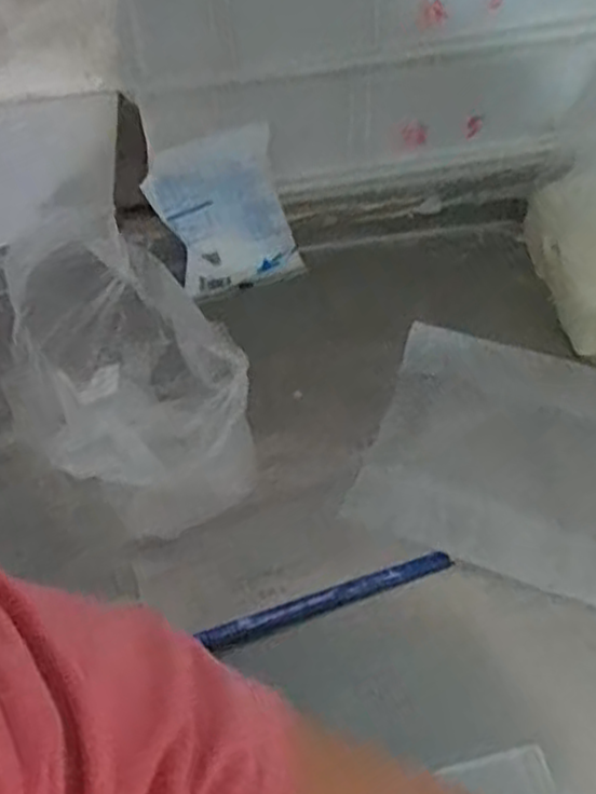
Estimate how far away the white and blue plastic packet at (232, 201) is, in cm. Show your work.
Edges: (199, 138), (241, 286)
Physical span ≈ 14.2 cm
Span in the image = √((241 - 199)² + (286 - 138)²) = 154 px
Focal length ≈ 830 px
Depth = focal length · physical span / span in the image = 830 · 14.2 / 154 = 76.5 cm
